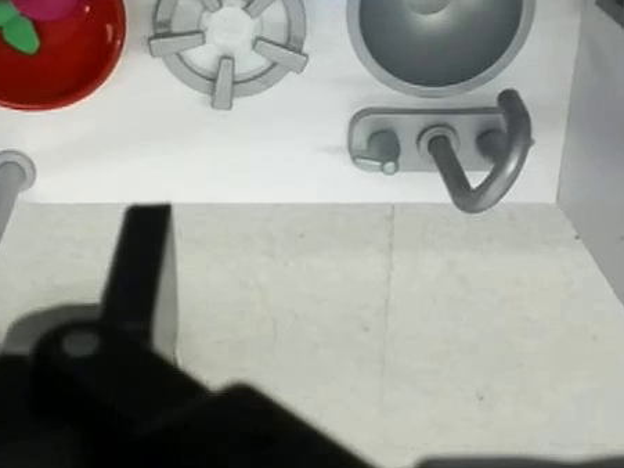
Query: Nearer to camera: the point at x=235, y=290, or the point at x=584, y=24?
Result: The point at x=584, y=24
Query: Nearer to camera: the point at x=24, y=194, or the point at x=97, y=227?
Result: The point at x=24, y=194
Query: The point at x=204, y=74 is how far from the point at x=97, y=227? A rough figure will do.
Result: 621 millimetres
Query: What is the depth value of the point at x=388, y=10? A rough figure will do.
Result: 867 millimetres
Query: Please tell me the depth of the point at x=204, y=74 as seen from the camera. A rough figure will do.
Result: 871 millimetres
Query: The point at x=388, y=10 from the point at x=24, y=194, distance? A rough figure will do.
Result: 370 millimetres
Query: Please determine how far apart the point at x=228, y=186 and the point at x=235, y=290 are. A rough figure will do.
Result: 581 millimetres
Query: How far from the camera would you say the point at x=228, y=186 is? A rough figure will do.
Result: 934 millimetres
